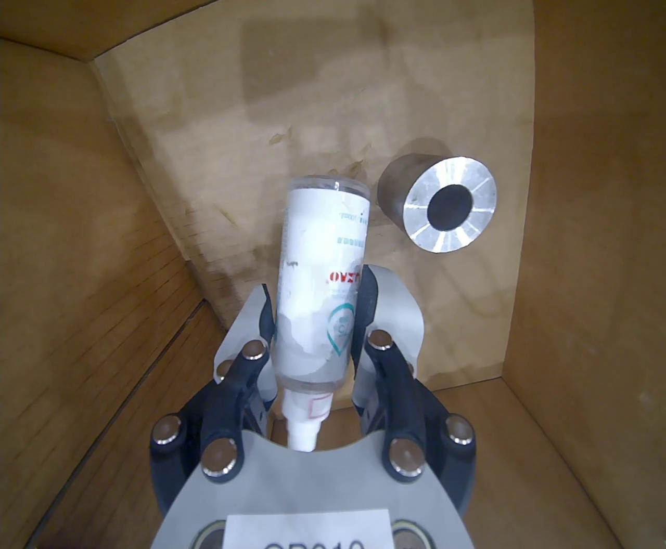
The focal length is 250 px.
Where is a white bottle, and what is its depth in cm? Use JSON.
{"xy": [327, 212], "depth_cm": 11.0}
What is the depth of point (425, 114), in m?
0.148
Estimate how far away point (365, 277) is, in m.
0.110
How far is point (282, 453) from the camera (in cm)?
6.3
